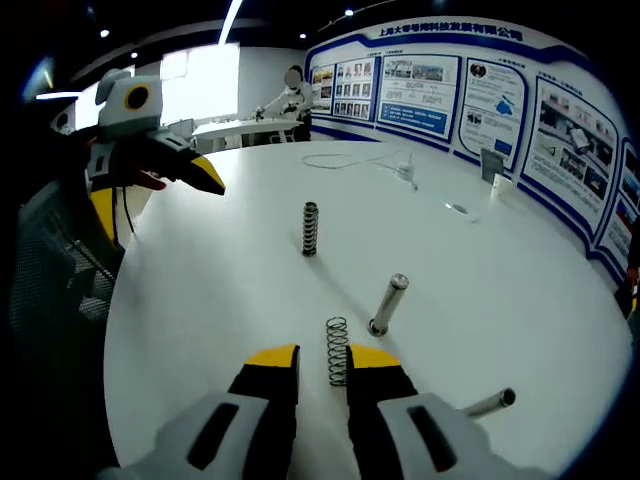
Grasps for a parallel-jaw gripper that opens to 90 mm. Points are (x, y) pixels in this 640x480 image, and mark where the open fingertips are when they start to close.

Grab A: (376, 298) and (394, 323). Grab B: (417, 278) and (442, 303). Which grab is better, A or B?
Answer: A

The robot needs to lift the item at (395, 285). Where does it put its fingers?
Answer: [[365, 308], [406, 312]]

